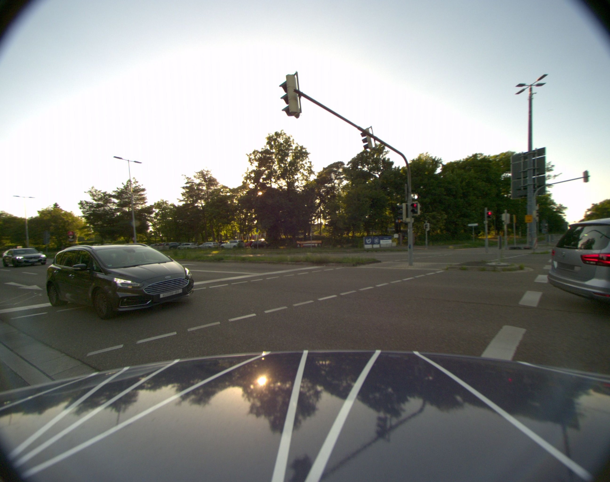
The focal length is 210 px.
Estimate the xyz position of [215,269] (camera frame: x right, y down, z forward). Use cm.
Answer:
(-531, 154, 1256)

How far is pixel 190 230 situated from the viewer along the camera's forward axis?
215 feet

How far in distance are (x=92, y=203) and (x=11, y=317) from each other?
49634mm

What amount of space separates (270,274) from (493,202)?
152 feet

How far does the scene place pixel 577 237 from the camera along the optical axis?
11.6 ft

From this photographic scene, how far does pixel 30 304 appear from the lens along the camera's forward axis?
683 cm

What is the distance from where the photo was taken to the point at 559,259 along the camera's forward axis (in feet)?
11.7

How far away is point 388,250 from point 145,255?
75.4 feet

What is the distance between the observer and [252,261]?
14.2m

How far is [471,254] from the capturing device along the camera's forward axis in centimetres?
1670

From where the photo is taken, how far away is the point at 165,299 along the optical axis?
4.92m

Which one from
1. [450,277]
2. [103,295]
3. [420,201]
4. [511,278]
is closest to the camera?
[103,295]

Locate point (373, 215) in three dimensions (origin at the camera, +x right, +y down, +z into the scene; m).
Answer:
(10.09, -4.21, 32.25)

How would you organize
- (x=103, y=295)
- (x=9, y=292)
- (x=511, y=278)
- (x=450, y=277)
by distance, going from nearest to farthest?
(x=103, y=295) → (x=511, y=278) → (x=450, y=277) → (x=9, y=292)

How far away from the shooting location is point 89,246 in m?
67.4

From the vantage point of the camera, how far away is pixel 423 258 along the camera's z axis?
1495 cm

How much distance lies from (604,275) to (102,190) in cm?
6116

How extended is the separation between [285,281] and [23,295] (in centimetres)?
997

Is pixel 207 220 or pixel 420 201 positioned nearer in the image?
pixel 420 201

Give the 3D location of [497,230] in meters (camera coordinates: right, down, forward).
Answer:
(42.11, -2.76, 47.17)

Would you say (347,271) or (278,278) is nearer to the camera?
(278,278)

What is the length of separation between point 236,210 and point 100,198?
25150 mm

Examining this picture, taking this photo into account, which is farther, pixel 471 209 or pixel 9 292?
pixel 471 209
